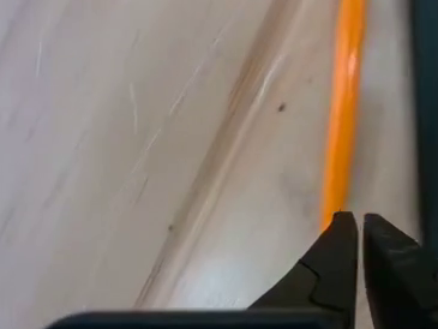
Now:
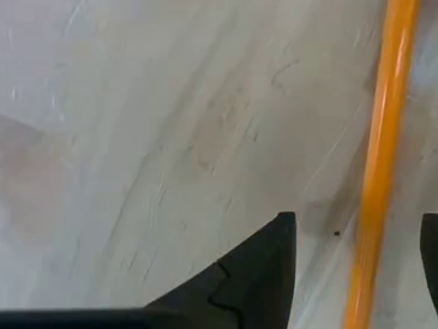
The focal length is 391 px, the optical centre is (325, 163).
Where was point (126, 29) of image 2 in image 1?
out of view
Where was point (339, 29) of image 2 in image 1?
out of view
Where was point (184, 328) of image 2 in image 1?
on the gripper
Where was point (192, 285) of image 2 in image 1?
on the gripper
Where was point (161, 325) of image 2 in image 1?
on the gripper
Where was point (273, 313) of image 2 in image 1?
on the gripper
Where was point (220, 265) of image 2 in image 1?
on the gripper
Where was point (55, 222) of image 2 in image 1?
out of view
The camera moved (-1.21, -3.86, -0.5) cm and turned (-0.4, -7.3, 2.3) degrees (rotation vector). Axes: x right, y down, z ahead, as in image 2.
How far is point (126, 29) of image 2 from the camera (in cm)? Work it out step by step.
Same point in image 1: out of view, so can't triangulate
Estimated depth ≈ 9.7 cm
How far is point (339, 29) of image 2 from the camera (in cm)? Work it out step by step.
Same point in image 1: out of view, so can't triangulate
Estimated depth ≈ 9.8 cm
